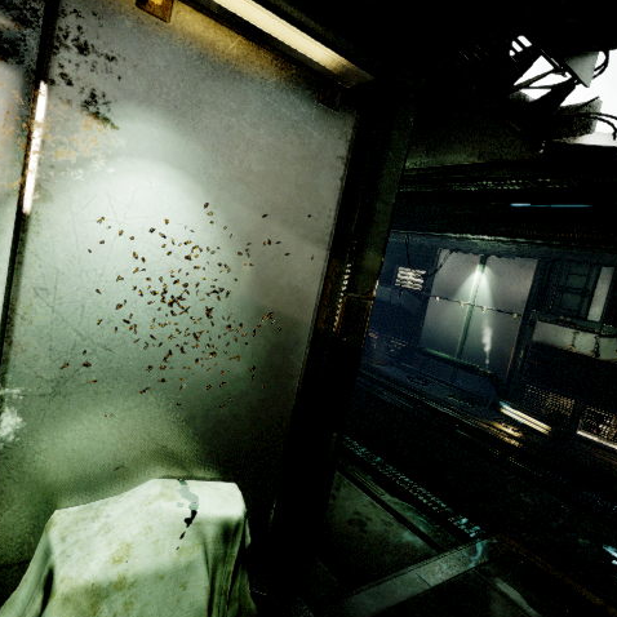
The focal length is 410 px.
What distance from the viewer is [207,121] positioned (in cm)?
199

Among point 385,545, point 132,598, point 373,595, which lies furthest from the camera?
point 385,545

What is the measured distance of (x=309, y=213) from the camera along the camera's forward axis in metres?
2.45

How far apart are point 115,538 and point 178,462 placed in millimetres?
723

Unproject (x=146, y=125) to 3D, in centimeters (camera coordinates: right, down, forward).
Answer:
(-73, -82, 184)

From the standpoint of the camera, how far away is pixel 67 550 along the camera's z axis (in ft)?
5.06

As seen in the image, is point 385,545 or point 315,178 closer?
point 315,178

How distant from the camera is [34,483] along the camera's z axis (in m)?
1.88

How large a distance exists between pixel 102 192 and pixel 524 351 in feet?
41.7

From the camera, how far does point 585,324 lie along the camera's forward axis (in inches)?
432

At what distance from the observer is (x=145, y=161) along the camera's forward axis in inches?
73.7

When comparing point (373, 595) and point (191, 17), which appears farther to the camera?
point (373, 595)

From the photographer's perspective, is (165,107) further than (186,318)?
No

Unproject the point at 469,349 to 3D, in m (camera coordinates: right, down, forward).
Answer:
(5.22, 1.32, 13.50)

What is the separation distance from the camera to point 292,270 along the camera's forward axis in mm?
2460

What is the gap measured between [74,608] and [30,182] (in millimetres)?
1581

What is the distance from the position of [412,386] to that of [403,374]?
1.52m

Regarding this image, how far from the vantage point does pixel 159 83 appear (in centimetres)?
184

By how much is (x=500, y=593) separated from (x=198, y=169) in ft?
15.3

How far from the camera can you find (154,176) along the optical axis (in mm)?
1906

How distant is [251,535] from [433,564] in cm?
256

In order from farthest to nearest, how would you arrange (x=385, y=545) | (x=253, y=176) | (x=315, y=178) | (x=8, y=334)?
(x=385, y=545) > (x=315, y=178) > (x=253, y=176) > (x=8, y=334)

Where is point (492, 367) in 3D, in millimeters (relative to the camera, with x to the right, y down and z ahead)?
(5673, 1808, 12827)
